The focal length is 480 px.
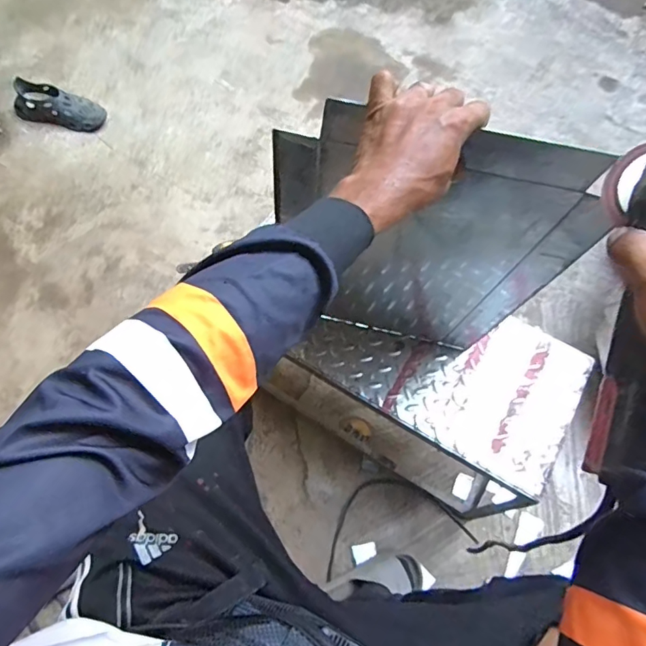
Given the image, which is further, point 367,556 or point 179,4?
point 179,4

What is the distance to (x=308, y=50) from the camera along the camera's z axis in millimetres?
1752

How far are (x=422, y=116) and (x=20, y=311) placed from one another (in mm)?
1146

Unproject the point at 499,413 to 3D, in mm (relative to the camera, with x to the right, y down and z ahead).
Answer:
(302, 158, 848)

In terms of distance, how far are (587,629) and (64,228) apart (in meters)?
1.407

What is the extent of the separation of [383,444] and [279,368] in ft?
1.000

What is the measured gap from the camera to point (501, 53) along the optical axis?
1.828m

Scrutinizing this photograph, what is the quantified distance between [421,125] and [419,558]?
3.011ft

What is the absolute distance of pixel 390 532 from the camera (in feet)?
3.361

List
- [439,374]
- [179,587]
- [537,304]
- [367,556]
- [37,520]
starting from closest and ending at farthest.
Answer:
1. [37,520]
2. [179,587]
3. [439,374]
4. [367,556]
5. [537,304]

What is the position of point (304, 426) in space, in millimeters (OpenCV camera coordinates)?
(-46, 243, 1097)

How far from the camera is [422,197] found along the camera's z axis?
0.393 metres

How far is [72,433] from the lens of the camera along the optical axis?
234mm

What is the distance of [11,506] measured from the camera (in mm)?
203

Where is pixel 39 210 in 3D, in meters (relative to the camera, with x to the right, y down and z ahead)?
(-0.803, -0.317, 1.296)

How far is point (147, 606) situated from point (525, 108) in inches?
70.85

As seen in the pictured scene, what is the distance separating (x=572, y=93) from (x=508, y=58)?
0.258m

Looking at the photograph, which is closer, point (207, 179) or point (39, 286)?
point (39, 286)

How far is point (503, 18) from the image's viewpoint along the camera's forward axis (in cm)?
193.2

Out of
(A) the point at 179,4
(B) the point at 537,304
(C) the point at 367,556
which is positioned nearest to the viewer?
(C) the point at 367,556

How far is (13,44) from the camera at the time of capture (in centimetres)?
164.6

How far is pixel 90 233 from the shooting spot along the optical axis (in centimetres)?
127.6

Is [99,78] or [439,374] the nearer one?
[439,374]
